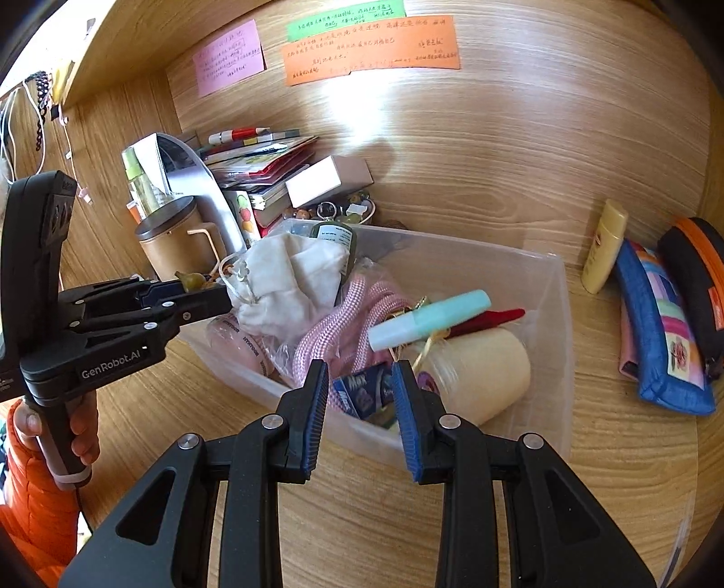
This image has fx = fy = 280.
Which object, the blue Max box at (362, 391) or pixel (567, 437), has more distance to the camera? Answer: the blue Max box at (362, 391)
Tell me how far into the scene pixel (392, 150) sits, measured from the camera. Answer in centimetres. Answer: 28.5 cm
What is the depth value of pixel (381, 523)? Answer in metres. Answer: 0.130 m
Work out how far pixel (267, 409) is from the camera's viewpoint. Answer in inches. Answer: 7.8 in
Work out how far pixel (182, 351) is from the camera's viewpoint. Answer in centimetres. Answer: 25.7 cm
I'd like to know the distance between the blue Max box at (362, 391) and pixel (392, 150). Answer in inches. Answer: 10.4 in
